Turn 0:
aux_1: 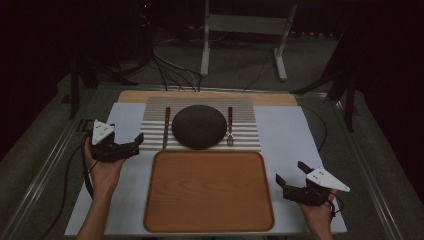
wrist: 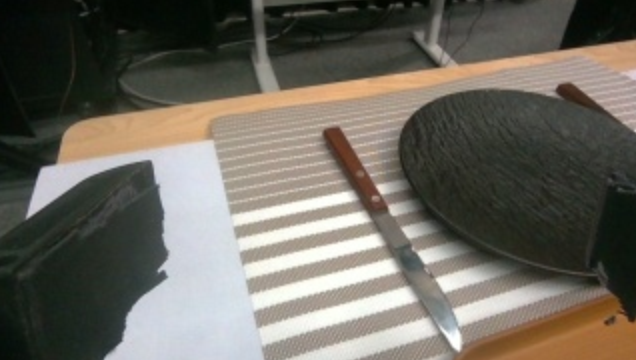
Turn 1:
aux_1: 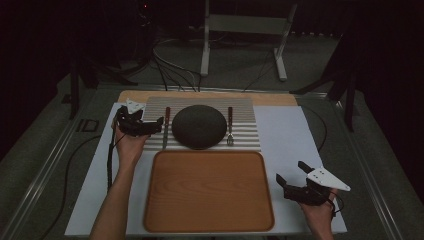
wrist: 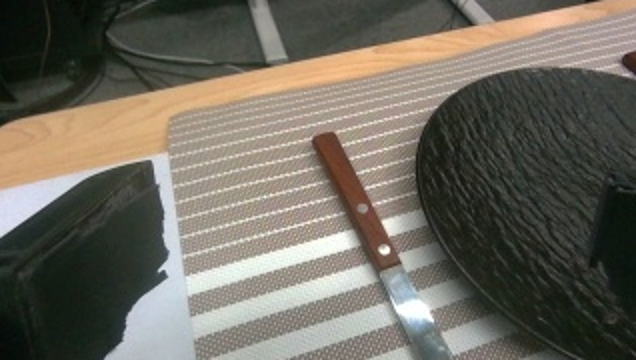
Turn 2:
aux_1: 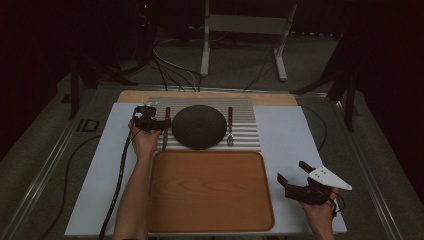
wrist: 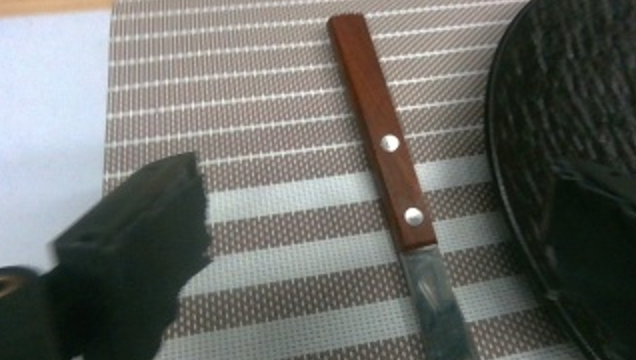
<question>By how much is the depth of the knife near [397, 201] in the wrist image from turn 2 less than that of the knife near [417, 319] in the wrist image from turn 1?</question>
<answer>6.3 cm</answer>
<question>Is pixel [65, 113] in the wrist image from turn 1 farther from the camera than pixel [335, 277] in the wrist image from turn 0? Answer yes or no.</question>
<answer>yes</answer>
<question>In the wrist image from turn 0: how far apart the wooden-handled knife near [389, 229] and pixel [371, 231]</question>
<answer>1.3 cm</answer>
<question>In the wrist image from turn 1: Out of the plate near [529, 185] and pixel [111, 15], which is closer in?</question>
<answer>the plate near [529, 185]</answer>
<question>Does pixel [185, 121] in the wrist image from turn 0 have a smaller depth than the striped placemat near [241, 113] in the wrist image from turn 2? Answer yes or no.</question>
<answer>no</answer>
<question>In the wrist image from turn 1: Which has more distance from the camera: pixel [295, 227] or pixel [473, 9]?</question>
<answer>pixel [473, 9]</answer>
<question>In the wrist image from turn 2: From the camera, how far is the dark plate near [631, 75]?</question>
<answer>16.3 cm</answer>
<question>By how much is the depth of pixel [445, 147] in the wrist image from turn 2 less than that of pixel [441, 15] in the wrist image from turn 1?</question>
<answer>147.2 cm</answer>
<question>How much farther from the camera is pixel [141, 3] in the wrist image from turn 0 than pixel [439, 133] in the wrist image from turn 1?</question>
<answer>143.6 cm</answer>
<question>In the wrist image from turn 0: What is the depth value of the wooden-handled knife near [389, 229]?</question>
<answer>29.4 cm</answer>
